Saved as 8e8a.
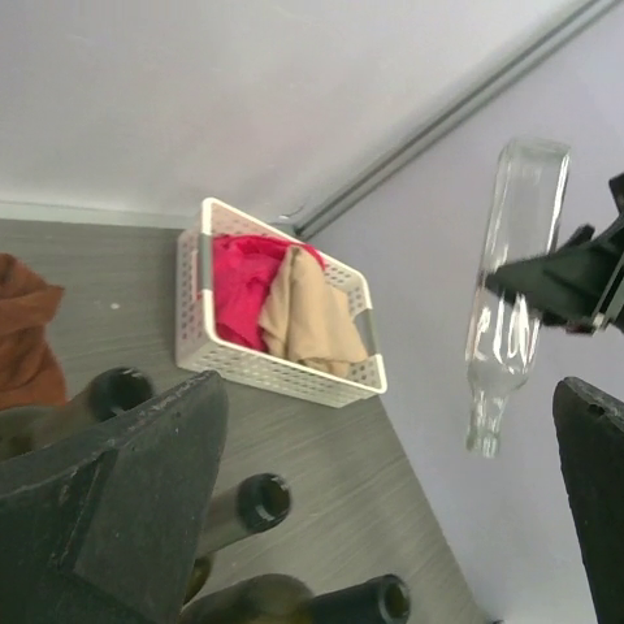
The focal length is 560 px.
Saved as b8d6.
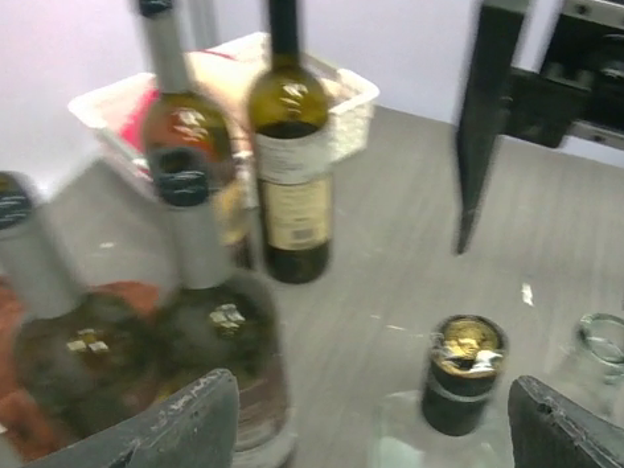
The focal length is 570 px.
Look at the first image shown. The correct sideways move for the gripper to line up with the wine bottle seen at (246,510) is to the left.
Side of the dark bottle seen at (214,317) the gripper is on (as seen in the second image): right
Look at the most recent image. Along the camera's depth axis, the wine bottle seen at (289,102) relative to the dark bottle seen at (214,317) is farther.
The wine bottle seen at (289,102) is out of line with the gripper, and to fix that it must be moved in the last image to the right.
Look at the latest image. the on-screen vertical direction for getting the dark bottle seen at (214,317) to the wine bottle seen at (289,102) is up
